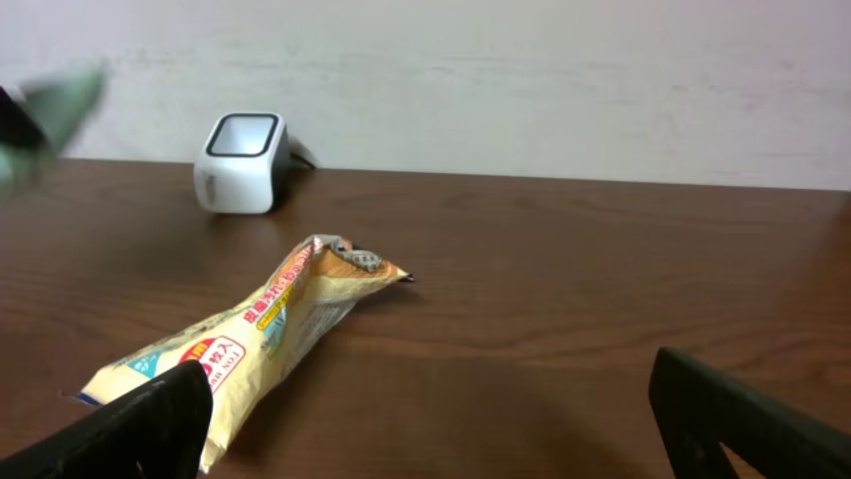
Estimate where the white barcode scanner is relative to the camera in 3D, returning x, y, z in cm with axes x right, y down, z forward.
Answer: [-19.6, -8.5, 47.4]
